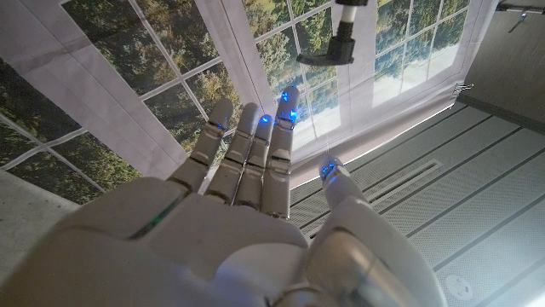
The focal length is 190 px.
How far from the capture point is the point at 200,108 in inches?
21.99

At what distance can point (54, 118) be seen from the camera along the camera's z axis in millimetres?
454

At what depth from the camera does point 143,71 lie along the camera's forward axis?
1.510 ft

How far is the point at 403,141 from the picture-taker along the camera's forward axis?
1631 millimetres

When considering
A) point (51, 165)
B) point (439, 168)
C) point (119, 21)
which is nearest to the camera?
point (119, 21)

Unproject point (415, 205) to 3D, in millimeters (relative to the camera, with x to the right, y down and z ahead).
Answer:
(960, 288, 1304)

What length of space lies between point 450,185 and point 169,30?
1774 mm

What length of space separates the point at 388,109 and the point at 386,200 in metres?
0.78

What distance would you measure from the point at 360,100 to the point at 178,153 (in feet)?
2.25

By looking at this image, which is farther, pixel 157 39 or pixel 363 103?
pixel 363 103

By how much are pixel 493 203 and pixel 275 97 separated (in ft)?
5.14

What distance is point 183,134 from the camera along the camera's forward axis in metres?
0.58

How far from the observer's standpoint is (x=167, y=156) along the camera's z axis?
1.994ft

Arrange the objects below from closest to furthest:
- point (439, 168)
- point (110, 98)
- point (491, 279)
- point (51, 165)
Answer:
1. point (110, 98)
2. point (51, 165)
3. point (491, 279)
4. point (439, 168)

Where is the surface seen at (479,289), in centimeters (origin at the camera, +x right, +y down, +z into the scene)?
(105.3, 61.9, 98.8)

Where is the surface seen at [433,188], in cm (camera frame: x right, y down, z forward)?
(111.4, 18.6, 134.3)

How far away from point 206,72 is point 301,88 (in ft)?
0.96

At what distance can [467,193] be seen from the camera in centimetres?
127.7

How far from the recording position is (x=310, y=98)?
2.170 feet

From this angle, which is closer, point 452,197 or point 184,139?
point 184,139

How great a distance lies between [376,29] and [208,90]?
1.808 feet

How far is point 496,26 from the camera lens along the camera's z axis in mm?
1404

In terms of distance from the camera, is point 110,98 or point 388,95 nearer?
point 110,98
